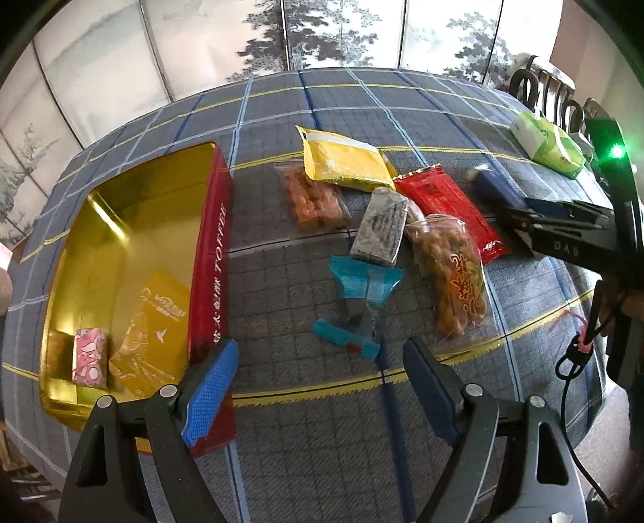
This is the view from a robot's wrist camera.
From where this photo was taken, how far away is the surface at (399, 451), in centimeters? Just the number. 11.4
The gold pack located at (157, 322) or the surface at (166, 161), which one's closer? gold pack located at (157, 322)
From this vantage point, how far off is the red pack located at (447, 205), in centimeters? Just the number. 18.6
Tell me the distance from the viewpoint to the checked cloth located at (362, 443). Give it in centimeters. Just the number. 11.9
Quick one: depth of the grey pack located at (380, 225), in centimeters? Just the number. 15.0
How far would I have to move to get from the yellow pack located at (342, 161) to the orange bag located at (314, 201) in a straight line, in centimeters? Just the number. 4.6
